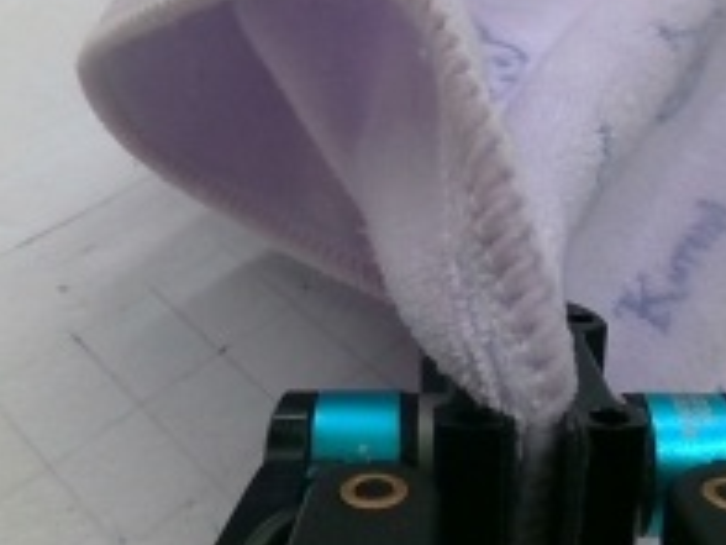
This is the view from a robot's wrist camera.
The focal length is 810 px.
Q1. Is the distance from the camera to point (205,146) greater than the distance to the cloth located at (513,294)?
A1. yes

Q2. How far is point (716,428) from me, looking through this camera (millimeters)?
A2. It's about 78 mm away.

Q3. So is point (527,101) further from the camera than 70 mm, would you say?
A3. yes

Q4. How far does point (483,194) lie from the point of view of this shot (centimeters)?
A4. It's 8.9 cm away.

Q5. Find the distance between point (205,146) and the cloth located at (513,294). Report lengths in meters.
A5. Roughly 0.064 m in a straight line.

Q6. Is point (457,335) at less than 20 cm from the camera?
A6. yes

